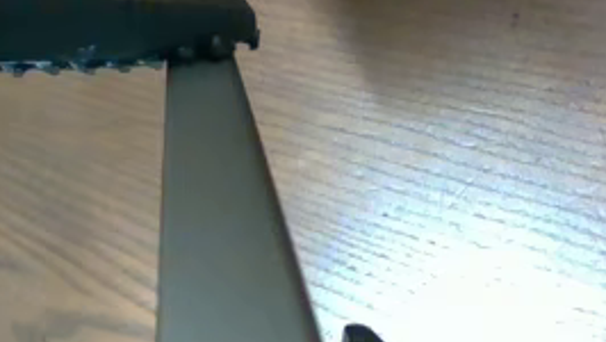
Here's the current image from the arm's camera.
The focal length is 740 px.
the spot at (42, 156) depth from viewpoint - 32.2 centimetres
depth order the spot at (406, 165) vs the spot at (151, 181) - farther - the spot at (151, 181)
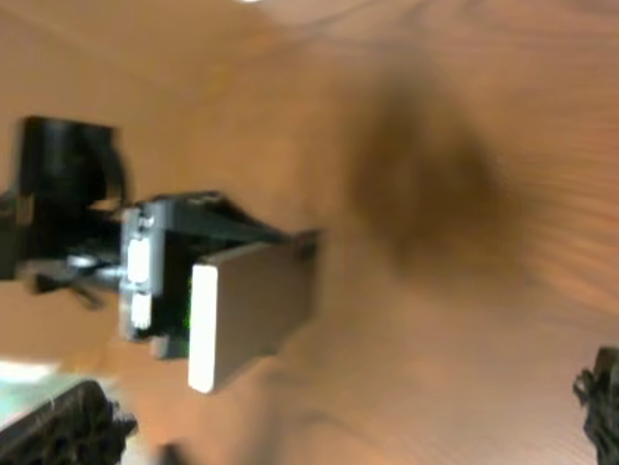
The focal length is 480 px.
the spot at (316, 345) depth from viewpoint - 51.3 centimetres
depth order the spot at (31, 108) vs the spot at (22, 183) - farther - the spot at (31, 108)
